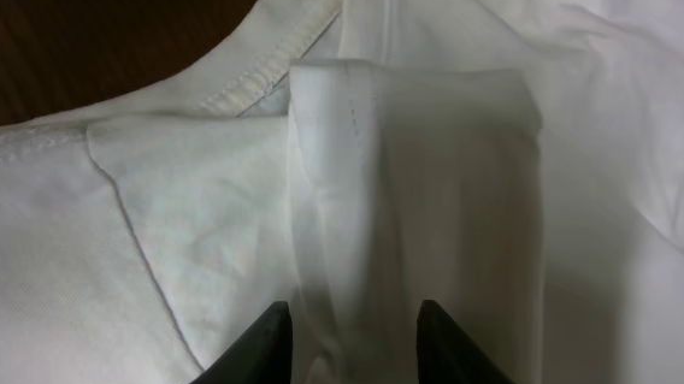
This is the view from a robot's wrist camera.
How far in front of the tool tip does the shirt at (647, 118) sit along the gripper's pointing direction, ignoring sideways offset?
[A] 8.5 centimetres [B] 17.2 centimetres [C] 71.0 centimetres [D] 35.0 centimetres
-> A
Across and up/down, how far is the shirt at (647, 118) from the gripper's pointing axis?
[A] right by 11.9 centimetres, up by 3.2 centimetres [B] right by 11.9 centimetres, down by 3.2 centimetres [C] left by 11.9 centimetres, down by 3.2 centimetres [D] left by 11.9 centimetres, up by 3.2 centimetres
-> A
